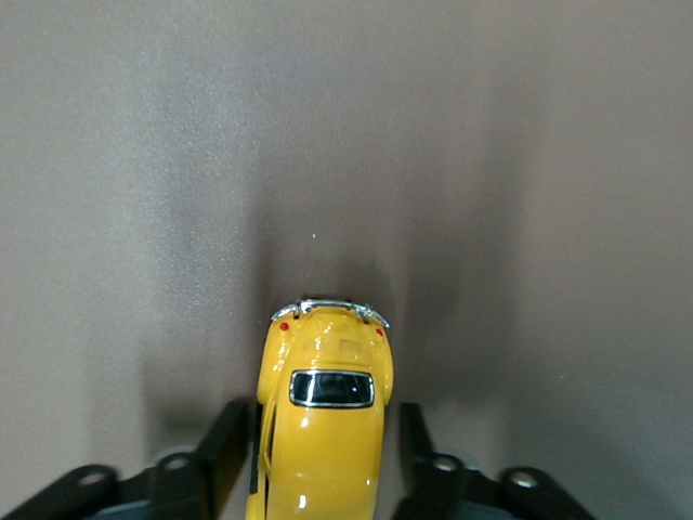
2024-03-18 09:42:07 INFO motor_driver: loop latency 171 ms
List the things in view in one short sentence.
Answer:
A yellow toy car and two black gripper fingers are in view against a plain grey surface.
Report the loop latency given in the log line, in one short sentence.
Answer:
The loop latency was 171 ms.
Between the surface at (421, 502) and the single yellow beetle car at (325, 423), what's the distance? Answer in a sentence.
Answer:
The surface at (421, 502) and the single yellow beetle car at (325, 423) are 3.7 cm apart.
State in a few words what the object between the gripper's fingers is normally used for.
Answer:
Play or display, as a toy car.
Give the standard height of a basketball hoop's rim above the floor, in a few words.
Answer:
10 feet (about 3.05 metres).
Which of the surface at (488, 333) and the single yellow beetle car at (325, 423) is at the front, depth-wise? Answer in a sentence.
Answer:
Of the two, the surface at (488, 333) and the single yellow beetle car at (325, 423), the one nearest the camera is the single yellow beetle car at (325, 423).
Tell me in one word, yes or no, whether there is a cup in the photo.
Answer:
No
